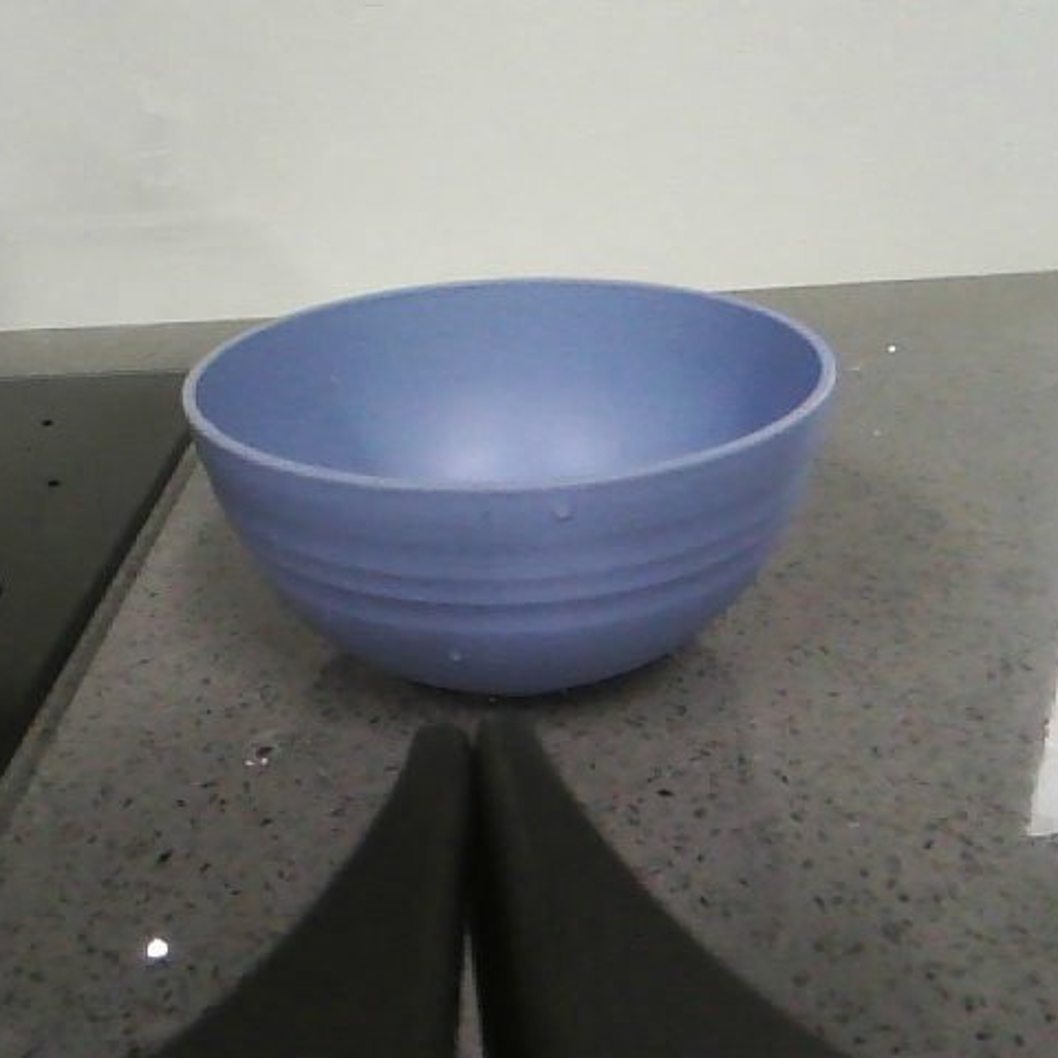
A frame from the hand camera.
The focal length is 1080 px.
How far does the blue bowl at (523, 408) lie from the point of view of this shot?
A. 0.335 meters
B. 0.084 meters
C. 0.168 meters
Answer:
A.
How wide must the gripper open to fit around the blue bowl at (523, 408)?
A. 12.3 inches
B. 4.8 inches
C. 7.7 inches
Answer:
B.
